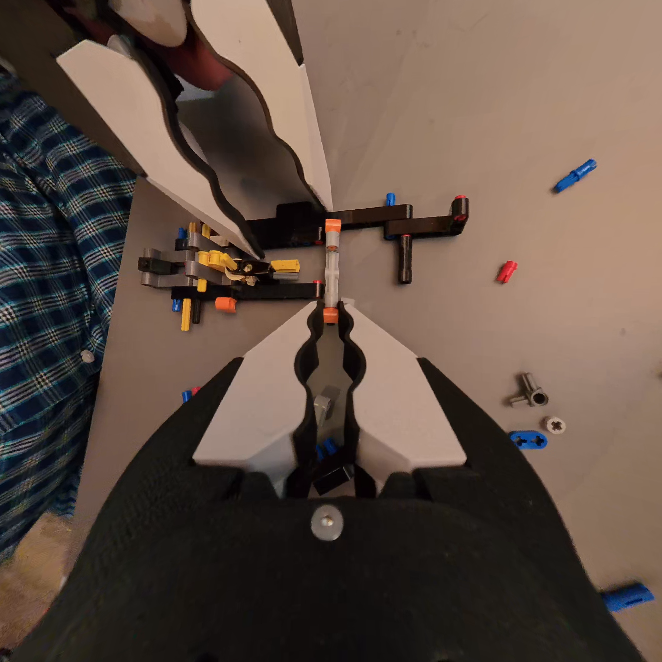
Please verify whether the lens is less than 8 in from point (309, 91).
Yes
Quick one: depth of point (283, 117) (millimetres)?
121 mm
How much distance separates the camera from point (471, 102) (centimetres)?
14.5 cm
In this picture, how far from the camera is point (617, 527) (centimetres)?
12.5 cm
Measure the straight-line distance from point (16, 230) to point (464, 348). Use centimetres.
27.6 cm
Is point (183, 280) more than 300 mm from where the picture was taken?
No
